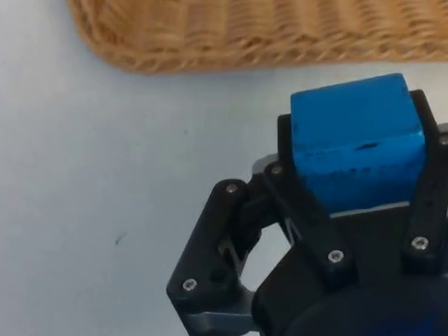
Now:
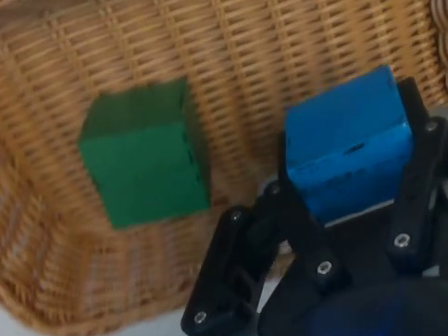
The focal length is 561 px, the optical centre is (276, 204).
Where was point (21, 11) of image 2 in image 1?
out of view
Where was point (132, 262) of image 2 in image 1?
[196, 14]
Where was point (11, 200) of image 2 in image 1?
out of view
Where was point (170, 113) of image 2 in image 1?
out of view
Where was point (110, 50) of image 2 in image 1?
out of view
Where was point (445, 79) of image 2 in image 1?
out of view
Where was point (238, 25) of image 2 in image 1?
out of view
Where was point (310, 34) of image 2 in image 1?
out of view
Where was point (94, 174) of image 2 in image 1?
out of view
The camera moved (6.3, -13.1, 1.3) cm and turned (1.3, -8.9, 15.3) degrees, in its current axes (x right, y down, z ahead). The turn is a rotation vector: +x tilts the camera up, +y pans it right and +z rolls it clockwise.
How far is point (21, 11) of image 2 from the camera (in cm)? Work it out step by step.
Match in image 1: out of view, so can't triangulate
Depth by eye ≈ 25.4 cm
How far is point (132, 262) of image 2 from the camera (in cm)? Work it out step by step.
Match in image 1: (196, 14)
Lens distortion: small
Without the rotation = (196, 14) rotated by (-1.3, 8.9, -15.3) degrees = (239, 47)
Disparity in y = 47 - 262 = -215 px
Pixels from centre = 47 - 204 = -157 px
Depth = (focal length × move down - pixels from centre × move ahead) / disparity = (561 × (-13.1) - (-157) × 1.3) / (-215) = (-7349.1 - (-204.1)) / (-215) = -7145 / (-215) = 33.2 cm
